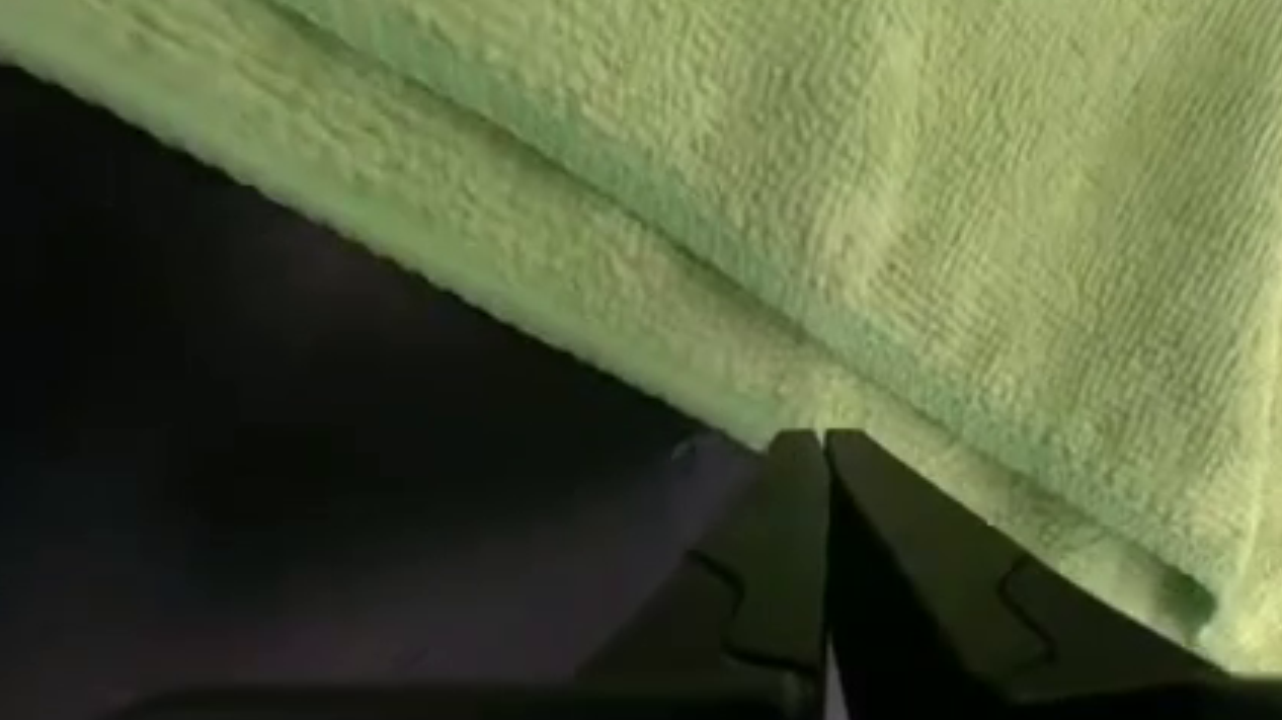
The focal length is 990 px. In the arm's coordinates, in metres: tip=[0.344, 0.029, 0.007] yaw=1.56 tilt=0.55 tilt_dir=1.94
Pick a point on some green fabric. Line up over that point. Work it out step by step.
Green fabric: at (967, 95)
Going straight down, the gripper lands at: (732, 423)
Error right in the picture ≈ 0.031 m
Error up in the picture ≈ 0.041 m
Picture right, in the arm's axes = (cos(yaw), sin(yaw)) = (cos(1.56), sin(1.56)) = (0.011, 1.000)
Picture up, in the arm's axes = (-sin(yaw), cos(yaw)) = (-1.000, 0.011)
Move = error right · picture right + error up · picture up = 0.031 · (0.011, 1.000) + 0.041 · (-1.000, 0.011) = (-0.041, 0.031) m
Target = tip + move = (0.344, 0.029) + (-0.041, 0.031) = (0.303, 0.060) m
Distance to move = √((-0.041)² + 0.031²) = 0.051 m
Lined up to begin with (within 0.02 m)? 0.051 ≥ 0.02, so no
